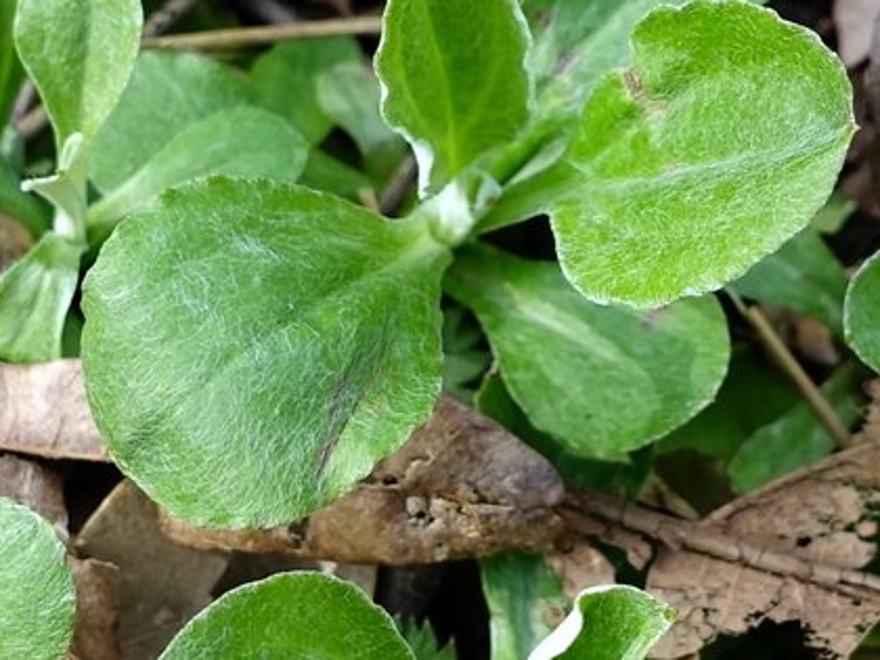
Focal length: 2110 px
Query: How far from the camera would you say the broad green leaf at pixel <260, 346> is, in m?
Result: about 0.207 m
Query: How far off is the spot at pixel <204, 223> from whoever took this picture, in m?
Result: about 0.211 m
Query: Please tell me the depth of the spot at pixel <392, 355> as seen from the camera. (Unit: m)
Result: about 0.214 m
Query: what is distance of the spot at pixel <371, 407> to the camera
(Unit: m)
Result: about 0.209 m
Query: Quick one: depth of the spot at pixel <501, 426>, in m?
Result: about 0.226 m
